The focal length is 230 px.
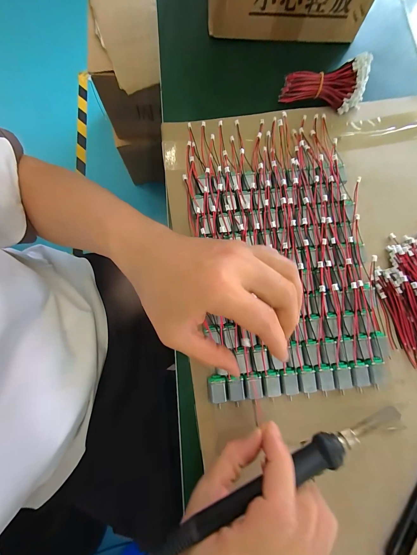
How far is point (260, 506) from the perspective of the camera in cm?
14.1

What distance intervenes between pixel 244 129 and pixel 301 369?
31.7cm

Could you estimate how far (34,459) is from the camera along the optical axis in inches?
9.12

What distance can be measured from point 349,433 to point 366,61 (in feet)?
1.331

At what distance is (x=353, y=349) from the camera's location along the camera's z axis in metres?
0.258

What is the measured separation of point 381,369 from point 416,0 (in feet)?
4.614

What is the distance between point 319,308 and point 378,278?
0.089 m

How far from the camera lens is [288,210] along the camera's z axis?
28.5 centimetres

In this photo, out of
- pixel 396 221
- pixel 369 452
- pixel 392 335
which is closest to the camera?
pixel 369 452

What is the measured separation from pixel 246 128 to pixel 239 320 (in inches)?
11.40

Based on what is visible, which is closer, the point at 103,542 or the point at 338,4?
the point at 338,4

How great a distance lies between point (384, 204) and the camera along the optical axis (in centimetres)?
30.8

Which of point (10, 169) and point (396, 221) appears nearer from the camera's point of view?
point (10, 169)

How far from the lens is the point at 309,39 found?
0.350 metres

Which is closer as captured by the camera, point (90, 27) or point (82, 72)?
point (90, 27)

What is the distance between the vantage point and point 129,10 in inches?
24.82

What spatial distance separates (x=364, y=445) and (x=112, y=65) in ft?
3.290

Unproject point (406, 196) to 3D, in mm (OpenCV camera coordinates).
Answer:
(265, -109, 311)

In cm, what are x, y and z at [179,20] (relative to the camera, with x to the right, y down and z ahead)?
(-5.1, -46.1, 41.7)

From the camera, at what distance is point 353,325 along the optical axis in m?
0.264

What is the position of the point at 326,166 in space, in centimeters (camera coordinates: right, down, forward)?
(15.4, -14.4, 30.2)

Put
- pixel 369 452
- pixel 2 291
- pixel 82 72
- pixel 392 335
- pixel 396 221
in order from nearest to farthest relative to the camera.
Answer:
pixel 2 291
pixel 369 452
pixel 392 335
pixel 396 221
pixel 82 72

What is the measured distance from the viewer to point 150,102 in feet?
2.363
